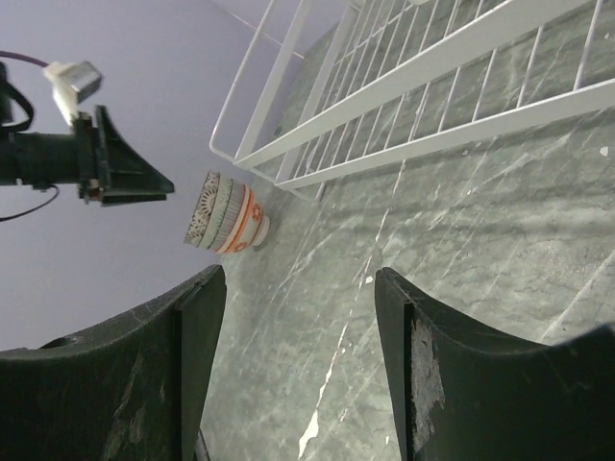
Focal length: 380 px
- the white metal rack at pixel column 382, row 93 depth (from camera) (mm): 183
